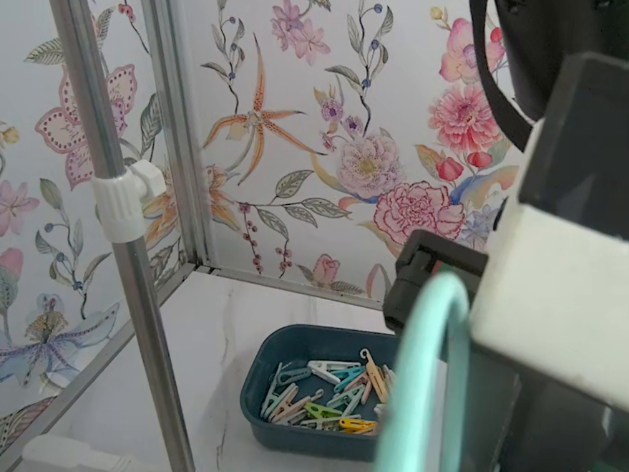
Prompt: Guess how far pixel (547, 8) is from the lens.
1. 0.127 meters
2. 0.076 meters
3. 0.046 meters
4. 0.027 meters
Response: 1

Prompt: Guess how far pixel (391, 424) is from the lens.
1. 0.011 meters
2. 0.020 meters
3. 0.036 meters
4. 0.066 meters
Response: 4

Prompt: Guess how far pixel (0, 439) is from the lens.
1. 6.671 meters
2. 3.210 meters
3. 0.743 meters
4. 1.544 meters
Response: 3

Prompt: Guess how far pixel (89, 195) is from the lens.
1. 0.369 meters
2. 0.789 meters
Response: 2

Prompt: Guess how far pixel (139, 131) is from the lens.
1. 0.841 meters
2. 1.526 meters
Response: 1

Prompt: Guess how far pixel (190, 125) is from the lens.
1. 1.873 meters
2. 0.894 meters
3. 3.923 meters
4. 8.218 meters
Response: 2

